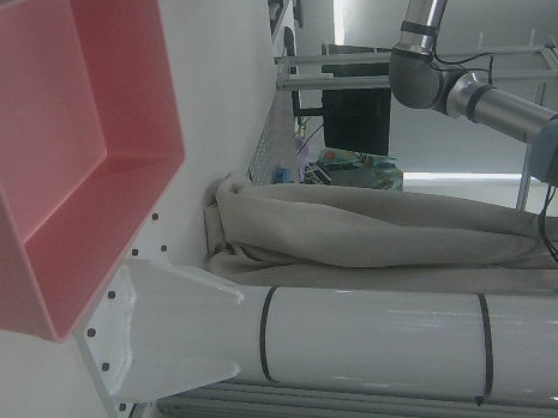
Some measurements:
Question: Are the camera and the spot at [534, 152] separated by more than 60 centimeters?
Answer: Yes

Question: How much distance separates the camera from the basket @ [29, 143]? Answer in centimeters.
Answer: Roughly 52.9 centimeters from the viewpoint.

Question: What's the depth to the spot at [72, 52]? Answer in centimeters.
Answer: That's 59.9 centimeters.

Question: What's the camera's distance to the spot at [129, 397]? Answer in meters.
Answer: It's roughly 0.685 meters from the lens.

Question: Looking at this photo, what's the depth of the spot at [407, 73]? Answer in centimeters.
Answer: That's 127.1 centimeters.

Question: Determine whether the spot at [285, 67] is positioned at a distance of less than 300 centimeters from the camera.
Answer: Yes

